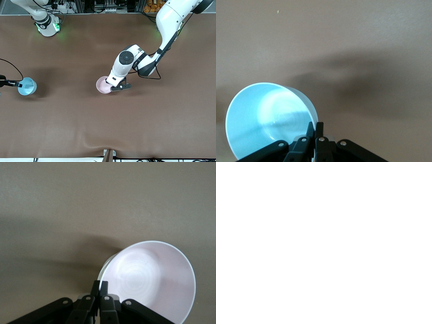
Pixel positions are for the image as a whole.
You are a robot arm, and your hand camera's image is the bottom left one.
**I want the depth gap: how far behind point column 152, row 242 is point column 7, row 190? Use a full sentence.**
Subtracting the depth of point column 152, row 242 from that of point column 7, row 190 gives 2.0 inches.

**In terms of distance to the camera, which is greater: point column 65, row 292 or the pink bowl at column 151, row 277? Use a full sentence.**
Comparing how far point column 65, row 292 and the pink bowl at column 151, row 277 are from the camera, the farther is point column 65, row 292.

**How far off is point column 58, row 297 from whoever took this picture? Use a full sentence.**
From where the picture was taken, point column 58, row 297 is about 9.8 inches away.

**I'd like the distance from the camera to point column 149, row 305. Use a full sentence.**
In camera coordinates, point column 149, row 305 has a depth of 7.1 inches.

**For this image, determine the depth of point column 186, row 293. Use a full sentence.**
Relative to the camera, point column 186, row 293 sits at a depth of 6.2 inches.

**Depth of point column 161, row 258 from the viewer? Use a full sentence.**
From the lens, point column 161, row 258 is about 6.9 inches away.

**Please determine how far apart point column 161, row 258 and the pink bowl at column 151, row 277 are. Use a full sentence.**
The vector from point column 161, row 258 to the pink bowl at column 151, row 277 has a length of 1.2 inches.

